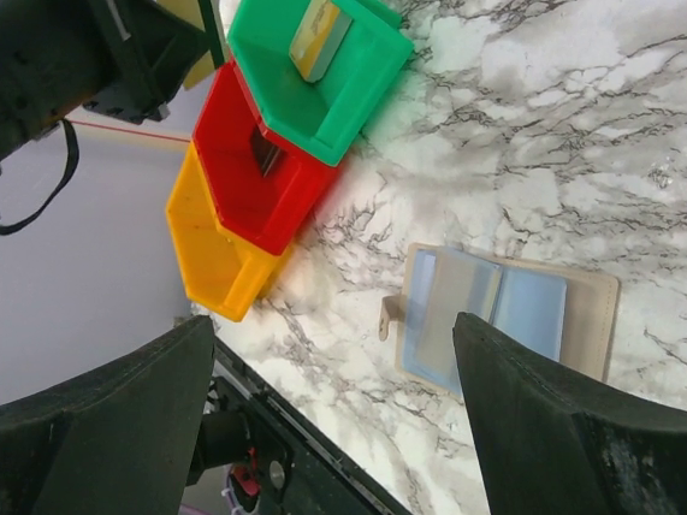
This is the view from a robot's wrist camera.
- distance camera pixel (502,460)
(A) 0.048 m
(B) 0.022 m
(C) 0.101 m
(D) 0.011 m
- (C)
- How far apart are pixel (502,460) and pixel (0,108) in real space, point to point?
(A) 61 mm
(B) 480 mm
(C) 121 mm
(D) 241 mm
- (D)
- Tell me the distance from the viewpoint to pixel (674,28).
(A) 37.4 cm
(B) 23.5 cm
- (B)
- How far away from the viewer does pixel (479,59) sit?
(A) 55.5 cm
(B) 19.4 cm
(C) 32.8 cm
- (C)
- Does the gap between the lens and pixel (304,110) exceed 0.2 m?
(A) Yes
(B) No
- (A)
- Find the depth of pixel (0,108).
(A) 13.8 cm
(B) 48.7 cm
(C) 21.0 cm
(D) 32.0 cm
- (C)
